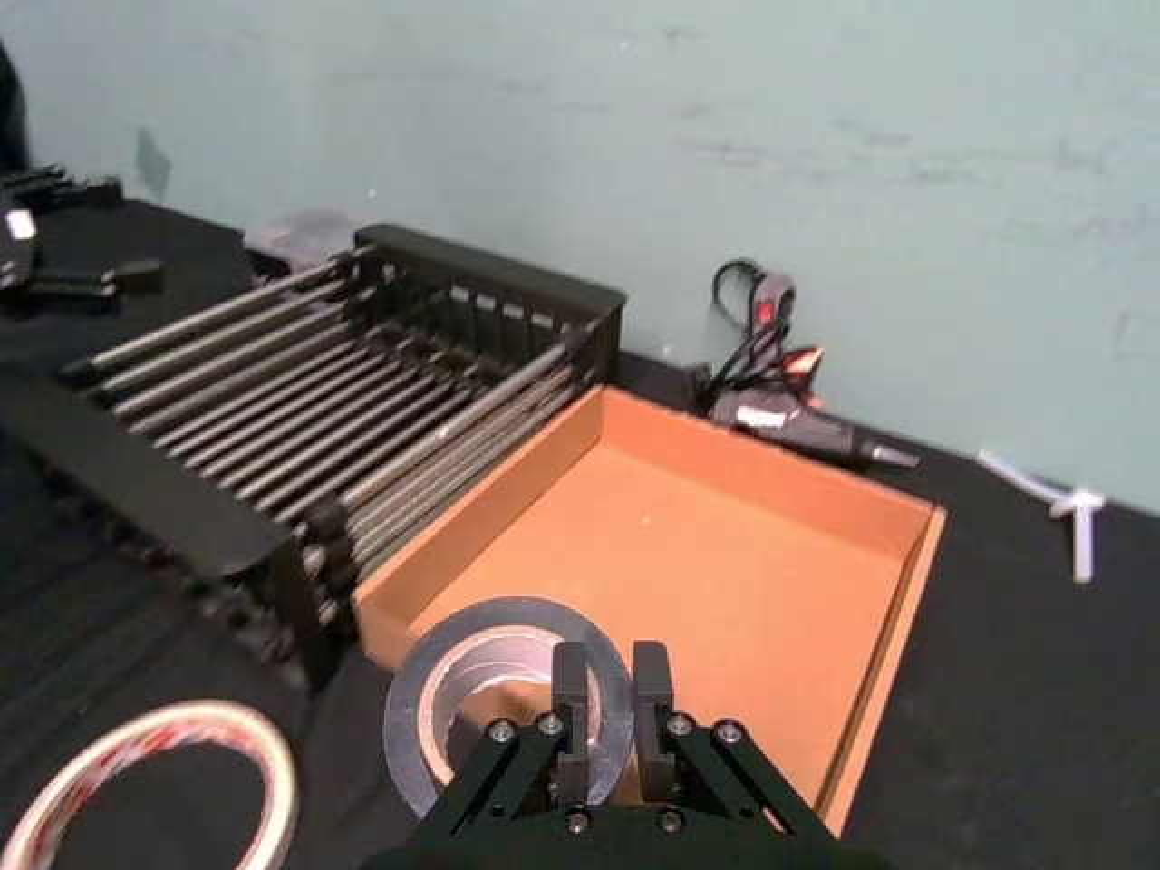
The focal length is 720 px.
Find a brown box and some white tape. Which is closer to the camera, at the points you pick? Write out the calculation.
Brown box: at (691, 535), depth ≈ 38.4 cm
White tape: at (223, 724), depth ≈ 28.1 cm
Compare the depths: 28.1 < 38.4
Answer: white tape
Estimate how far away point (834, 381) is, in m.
0.475
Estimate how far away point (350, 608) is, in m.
0.308
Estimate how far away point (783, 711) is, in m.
0.300
